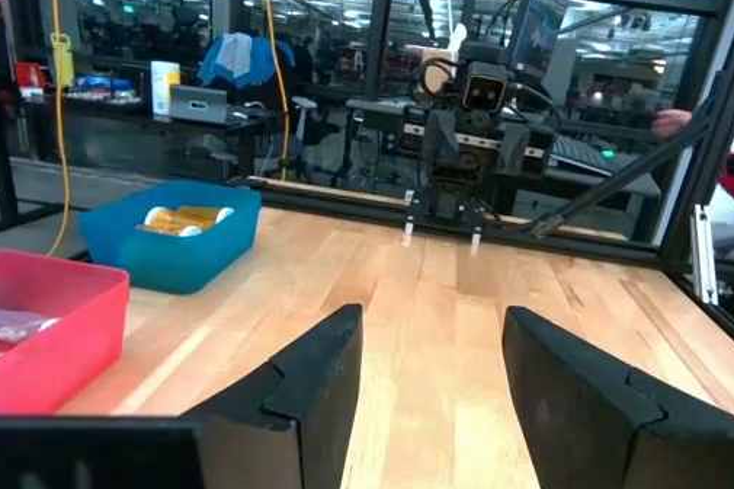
Gripper needs to face the pink bin located at x=35, y=377. What's the shift across and up/down, in inches?
=> left: 9.1 in, down: 4.6 in
How far does the hand need to go straight ahead to be even with the blue bin located at x=172, y=264, in inches?
=> about 13.5 in
Would the hand remain short of the pink bin located at x=35, y=377 following a 2 in forward move along its axis?
=> yep
Horizontal alignment with the blue bin located at x=172, y=264 requires moving which way, left or right?
=> left
